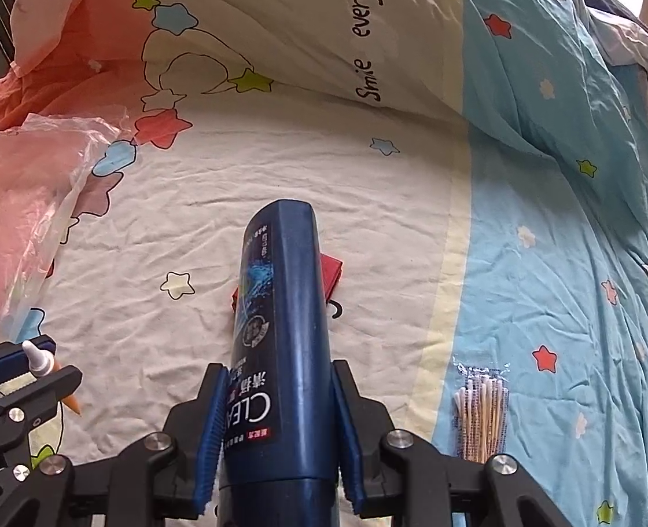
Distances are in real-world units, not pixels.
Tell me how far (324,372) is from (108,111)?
50.5cm

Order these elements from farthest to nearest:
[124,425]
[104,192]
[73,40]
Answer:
[73,40]
[104,192]
[124,425]

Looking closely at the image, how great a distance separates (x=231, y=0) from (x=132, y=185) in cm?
27.0

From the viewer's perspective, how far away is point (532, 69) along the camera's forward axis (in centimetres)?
33.0

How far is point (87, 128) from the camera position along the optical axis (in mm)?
321

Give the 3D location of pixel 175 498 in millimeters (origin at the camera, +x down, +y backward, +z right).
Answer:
(50, -58, -30)

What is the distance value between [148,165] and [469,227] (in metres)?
0.373

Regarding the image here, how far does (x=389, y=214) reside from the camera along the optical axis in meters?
0.364

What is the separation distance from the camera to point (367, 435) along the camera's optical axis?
0.081 m

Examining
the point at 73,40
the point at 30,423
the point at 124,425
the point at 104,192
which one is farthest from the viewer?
the point at 73,40

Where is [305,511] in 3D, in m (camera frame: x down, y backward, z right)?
(0.059, -0.070, -0.003)

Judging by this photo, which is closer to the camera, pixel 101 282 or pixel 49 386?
pixel 49 386

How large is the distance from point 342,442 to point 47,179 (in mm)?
465

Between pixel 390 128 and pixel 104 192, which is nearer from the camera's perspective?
pixel 104 192

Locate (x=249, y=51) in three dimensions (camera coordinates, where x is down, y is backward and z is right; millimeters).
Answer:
(-285, -408, -90)

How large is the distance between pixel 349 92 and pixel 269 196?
192 mm

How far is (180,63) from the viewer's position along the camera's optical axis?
0.455 m

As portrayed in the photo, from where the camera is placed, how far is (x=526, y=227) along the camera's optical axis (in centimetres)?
38.0

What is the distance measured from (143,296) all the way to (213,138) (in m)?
0.213

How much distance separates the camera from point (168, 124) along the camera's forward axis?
1.331 feet

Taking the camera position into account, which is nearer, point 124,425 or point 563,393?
point 124,425

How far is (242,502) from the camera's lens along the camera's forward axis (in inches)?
2.83

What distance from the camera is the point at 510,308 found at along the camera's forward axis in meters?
0.327
